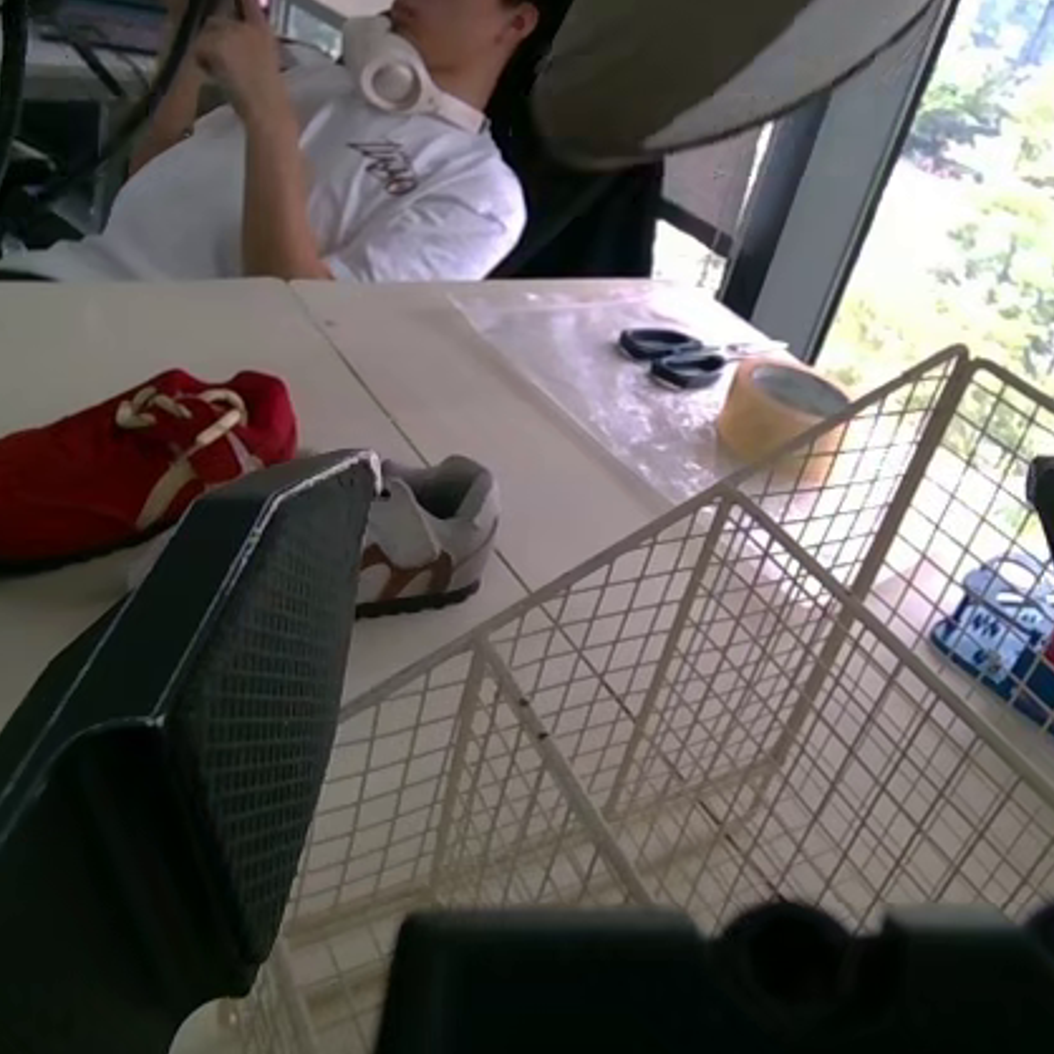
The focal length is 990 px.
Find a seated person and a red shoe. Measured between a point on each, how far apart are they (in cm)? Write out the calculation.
Seated person: pixel (369, 129), depth: about 102.7 cm
Red shoe: pixel (92, 457), depth: about 43.2 cm
Difference across the image: about 34.3 cm
Depth difference = 102.7 - 43.2 = 59.5 cm
Total distance = sqrt(difference across the image^2 + depth difference^2) = sqrt(34.3^2 + 59.5^2) = 68.7 cm
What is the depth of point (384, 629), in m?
0.460
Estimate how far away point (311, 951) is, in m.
0.317
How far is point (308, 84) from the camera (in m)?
1.043
